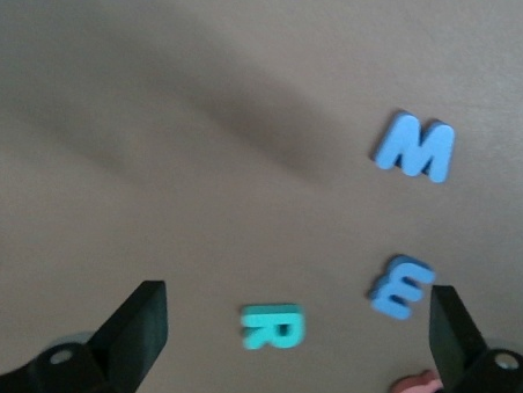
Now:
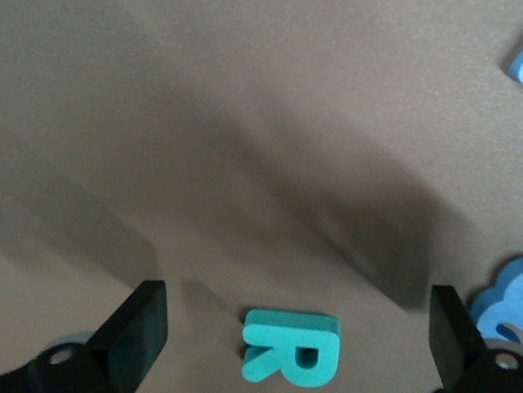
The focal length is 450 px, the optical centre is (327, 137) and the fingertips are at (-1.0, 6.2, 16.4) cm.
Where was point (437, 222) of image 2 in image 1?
[348, 241]
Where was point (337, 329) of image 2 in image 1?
[300, 311]
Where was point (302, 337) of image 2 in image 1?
[280, 318]
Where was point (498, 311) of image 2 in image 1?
[388, 288]
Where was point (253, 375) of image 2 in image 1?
[252, 344]
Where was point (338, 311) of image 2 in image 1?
[300, 300]
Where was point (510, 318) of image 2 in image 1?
[396, 291]
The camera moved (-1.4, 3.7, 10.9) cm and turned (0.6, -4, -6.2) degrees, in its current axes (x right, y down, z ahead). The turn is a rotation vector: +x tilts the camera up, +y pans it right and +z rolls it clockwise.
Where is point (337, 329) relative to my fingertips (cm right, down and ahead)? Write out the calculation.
In image 1: (300, 311)
Lens distortion: small, but the point shifts too little to triangulate reliably
Depth by eye ≈ 15.4 cm
Right of the camera = (x − centre x) × depth / focal length = (337 − 327) × 15.4 / 450 = 0.3 cm
Down from the camera = (y − centre y) × depth / focal length = (329 − 137) × 15.4 / 450 = 6.6 cm
Offset = (right, down, depth) − fingertips = (0.3, 6.6, 15.4) − (-1.0, 6.2, 16.4) = (1.3, 0.4, -1.0) cm
Would closing now pinch that exact spot? yes
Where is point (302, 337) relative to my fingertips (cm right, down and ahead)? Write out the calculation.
In image 1: (280, 318)
Lens distortion: small
Without the rotation = (280, 318) rotated by (-0.6, 4, 6.2) degrees = (292, 318)
Shift in y = 318 − 337 = -19 px
Pixels from centre = 318 − 137 = 181 px
Depth = (focal length × move down − pixels from centre × move ahead) / shift = (450 × 3.7 − 181 × 10.9) / (-19) = (1665 − 1972.9) / (-19) = -307.9 / (-19) = 16.2 cm
Right of the camera = (x − centre x) × depth / focal length = (302 − 327) × 16.2 / 450 = -0.9 cm
Down from the camera = (y − centre y) × depth / focal length = (337 − 137) × 16.2 / 450 = 7.2 cm
Offset = (right, down, depth) − fingertips = (-0.9, 7.2, 16.2) − (-1.0, 6.2, 16.4) = (0.1, 1.0, -0.2) cm
Would closing now pinch that exact spot? maybe
